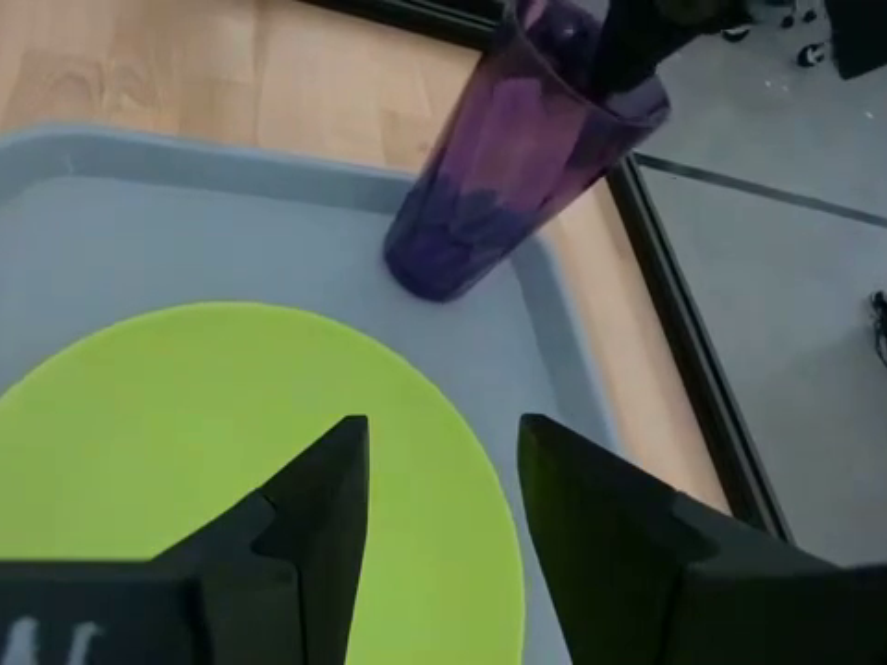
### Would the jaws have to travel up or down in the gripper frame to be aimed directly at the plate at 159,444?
In the gripper's frame, the vertical direction toward the plate at 159,444 is down.

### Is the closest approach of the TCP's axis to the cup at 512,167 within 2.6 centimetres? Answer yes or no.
No

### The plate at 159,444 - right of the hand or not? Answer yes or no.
No

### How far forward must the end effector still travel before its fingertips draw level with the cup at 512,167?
Along the tool axis, the cup at 512,167 sits beyond the tool tip by 7.5 inches.

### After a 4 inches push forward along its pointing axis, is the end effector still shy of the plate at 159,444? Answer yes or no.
Yes

